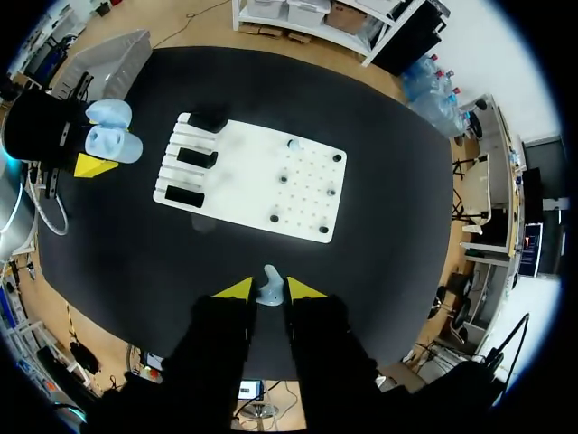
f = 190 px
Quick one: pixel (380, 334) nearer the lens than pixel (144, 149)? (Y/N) N.
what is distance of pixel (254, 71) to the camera About 294 millimetres.
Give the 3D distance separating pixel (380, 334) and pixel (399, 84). About 1902 millimetres.
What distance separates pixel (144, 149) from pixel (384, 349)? About 680 millimetres.
